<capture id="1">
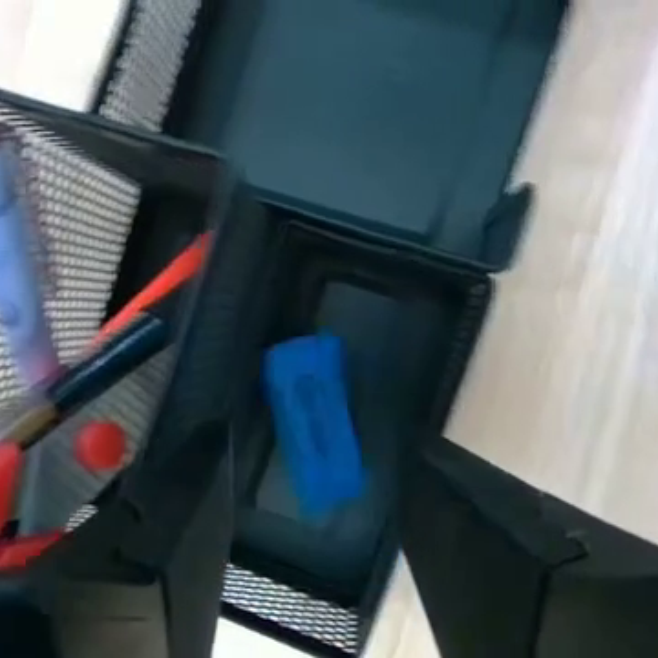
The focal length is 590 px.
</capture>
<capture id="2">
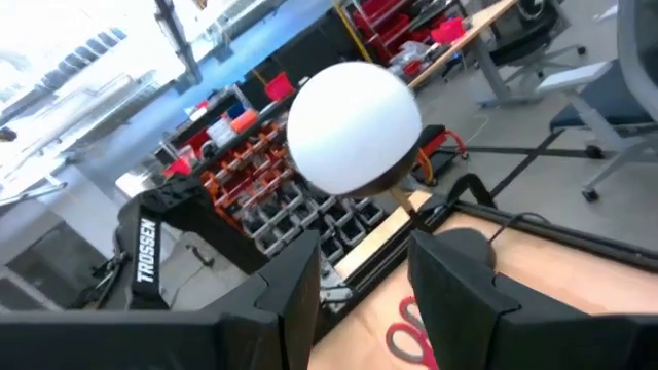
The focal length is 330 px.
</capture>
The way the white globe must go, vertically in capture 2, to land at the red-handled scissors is down.
